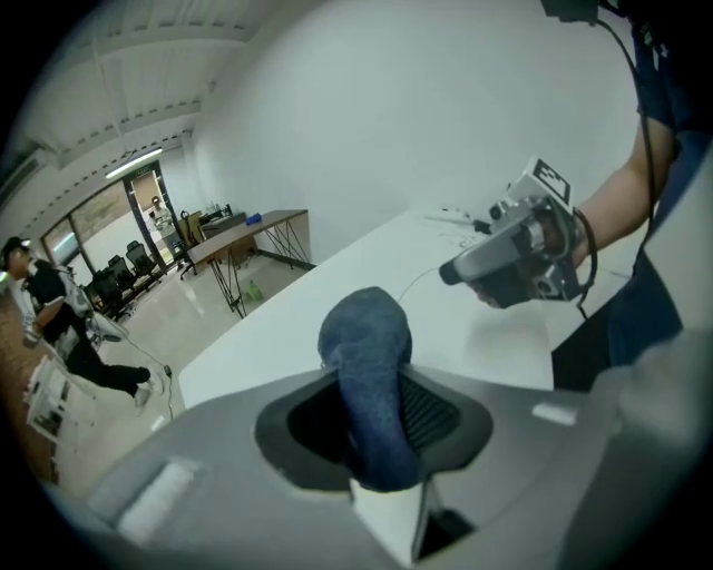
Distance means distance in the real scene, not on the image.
distance from pixel (301,342) to pixel (225,233) is roughly 157.8 cm
The vector from pixel (314,143) to pixel (304,286) has a length of 120.6 cm.
The estimated depth of pixel (238,188) from the camera is 181.3 cm.
From the lens, pixel (225,233) is about 124.2 cm away.
